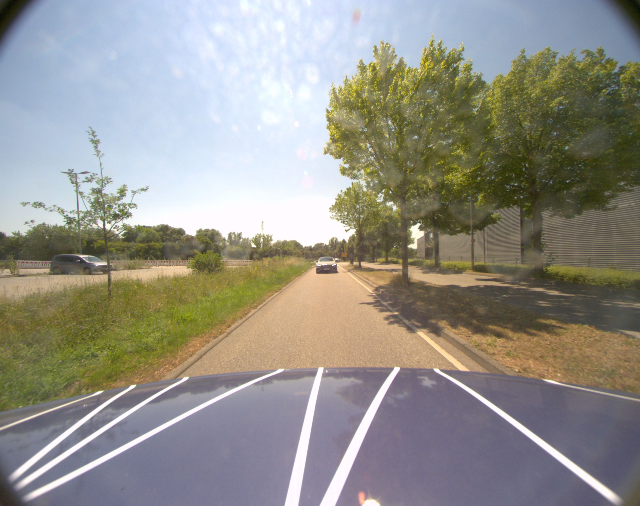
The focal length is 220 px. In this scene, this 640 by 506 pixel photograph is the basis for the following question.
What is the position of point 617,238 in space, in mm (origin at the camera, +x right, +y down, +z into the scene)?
(21361, -1199, 16194)

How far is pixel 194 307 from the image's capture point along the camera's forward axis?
6.47 meters

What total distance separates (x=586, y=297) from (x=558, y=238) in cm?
1942

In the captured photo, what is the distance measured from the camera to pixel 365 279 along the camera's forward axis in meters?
12.5

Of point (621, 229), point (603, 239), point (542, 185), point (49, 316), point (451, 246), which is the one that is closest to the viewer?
point (49, 316)

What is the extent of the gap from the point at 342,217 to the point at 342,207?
98 cm

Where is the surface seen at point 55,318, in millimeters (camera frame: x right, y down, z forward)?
(-5260, 1243, 4456)

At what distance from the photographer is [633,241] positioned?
50.5 ft

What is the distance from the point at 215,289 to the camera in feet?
31.4

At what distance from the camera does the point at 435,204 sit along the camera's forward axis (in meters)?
17.2

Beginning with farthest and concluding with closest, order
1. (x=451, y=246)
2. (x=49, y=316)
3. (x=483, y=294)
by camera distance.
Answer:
1. (x=451, y=246)
2. (x=483, y=294)
3. (x=49, y=316)

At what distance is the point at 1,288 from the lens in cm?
1259

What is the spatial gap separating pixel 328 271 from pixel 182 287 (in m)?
14.2

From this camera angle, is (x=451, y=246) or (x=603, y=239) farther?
(x=451, y=246)

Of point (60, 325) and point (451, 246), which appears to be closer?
point (60, 325)

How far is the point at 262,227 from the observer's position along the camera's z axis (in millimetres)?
21251

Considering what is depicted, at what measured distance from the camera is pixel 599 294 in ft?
22.8

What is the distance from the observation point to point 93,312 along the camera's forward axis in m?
4.61

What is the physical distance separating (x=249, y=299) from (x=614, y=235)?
25.6 meters

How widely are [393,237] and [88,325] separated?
109 feet

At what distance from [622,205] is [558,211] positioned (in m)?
10.6

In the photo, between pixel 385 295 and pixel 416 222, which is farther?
pixel 416 222

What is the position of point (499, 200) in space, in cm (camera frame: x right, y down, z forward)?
(964, -295, 1216)
